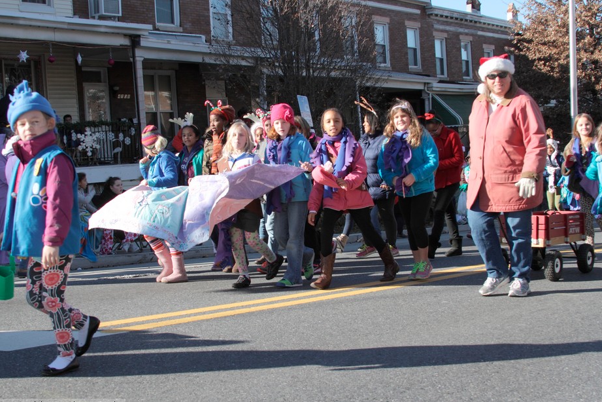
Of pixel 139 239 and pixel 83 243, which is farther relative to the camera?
pixel 139 239

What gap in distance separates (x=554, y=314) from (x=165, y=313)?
3307mm

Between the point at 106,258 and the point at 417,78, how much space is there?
65.3 ft

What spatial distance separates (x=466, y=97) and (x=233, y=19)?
1632 cm

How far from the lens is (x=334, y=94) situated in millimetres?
18417

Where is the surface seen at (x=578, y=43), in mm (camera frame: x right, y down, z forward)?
(11083, -6287, 28648)

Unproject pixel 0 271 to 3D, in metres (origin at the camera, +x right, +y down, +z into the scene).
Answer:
(-1.94, 0.45, 4.66)

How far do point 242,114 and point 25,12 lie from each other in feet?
22.7

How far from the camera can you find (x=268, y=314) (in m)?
6.14

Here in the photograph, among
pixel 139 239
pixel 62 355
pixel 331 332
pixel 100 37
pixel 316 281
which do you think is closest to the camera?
pixel 62 355

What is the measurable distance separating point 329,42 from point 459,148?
27.7 feet

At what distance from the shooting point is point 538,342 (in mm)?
4953

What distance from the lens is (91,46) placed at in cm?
1824

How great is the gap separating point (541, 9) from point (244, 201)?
25617 mm

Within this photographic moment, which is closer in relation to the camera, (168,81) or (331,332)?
(331,332)

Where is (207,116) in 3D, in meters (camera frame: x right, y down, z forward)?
(-2.93, -2.65, 22.52)

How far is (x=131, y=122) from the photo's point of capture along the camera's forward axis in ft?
61.7

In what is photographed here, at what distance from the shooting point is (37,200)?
4.39 metres

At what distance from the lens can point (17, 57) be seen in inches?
724

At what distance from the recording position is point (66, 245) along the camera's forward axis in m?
4.50

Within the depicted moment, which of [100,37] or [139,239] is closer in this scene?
[139,239]

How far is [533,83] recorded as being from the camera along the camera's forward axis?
100 ft

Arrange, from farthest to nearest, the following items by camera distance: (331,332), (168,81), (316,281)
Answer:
1. (168,81)
2. (316,281)
3. (331,332)
